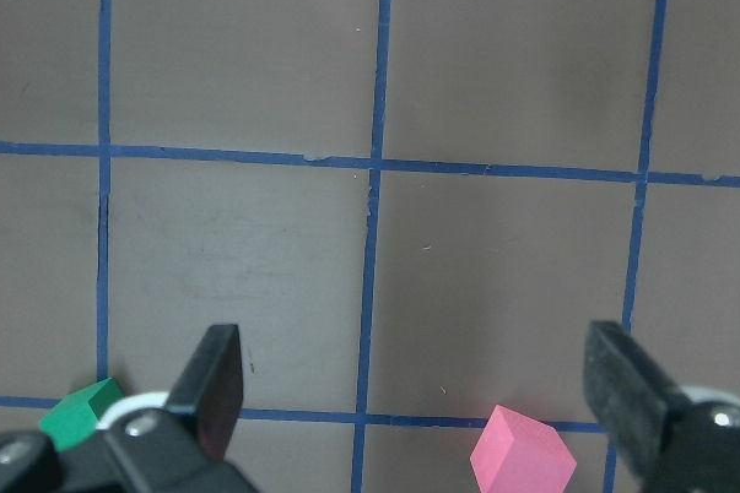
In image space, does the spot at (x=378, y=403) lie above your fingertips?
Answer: No.
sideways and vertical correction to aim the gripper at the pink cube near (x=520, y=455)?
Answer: 106 millimeters to the right / 235 millimeters down.
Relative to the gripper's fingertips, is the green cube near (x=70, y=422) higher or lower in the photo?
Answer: Lower.
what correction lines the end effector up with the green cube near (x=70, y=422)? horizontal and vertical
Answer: 264 millimeters to the left / 207 millimeters down.
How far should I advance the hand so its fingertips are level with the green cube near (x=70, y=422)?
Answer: 268 millimeters.
